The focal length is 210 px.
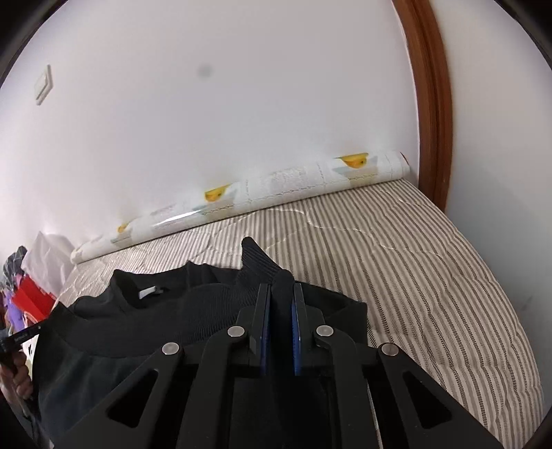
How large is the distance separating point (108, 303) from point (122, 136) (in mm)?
317

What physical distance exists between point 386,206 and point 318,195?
0.12 metres

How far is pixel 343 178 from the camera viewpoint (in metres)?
0.33

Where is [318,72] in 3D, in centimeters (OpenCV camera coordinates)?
(6.6, -26.9, 28.1)

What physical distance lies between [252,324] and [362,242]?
0.20 metres

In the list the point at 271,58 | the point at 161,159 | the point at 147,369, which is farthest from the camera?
the point at 161,159

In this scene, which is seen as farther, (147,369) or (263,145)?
(263,145)

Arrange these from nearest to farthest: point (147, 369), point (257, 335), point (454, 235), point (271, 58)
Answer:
point (147, 369) → point (257, 335) → point (454, 235) → point (271, 58)

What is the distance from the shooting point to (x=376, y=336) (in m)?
0.15

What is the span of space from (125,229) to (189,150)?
222mm

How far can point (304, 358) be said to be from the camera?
67mm

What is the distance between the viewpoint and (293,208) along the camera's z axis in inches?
13.38

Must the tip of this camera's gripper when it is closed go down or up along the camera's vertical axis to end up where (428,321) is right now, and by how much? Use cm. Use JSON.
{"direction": "down", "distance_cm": 4.4}

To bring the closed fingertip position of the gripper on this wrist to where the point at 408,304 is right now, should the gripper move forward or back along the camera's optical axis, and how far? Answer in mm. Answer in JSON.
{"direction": "forward", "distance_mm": 38}

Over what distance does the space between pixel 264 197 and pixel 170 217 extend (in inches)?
7.24

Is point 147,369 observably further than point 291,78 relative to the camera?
No

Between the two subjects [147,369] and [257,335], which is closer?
[147,369]

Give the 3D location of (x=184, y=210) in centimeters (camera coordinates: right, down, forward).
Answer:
(-17.1, -4.0, 36.0)

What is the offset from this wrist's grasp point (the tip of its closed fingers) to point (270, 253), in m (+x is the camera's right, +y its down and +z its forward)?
(-0.012, -0.010, 0.140)

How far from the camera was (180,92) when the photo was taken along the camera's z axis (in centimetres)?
28.7

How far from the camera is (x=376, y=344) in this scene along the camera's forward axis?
0.486 feet

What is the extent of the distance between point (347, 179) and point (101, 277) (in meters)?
0.51

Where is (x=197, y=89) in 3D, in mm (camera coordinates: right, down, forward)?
(-141, -245, 288)

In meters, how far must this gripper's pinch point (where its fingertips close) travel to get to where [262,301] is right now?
0.03

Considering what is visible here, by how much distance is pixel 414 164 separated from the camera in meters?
0.38

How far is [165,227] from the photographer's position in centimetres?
36.4

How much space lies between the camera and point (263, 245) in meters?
0.28
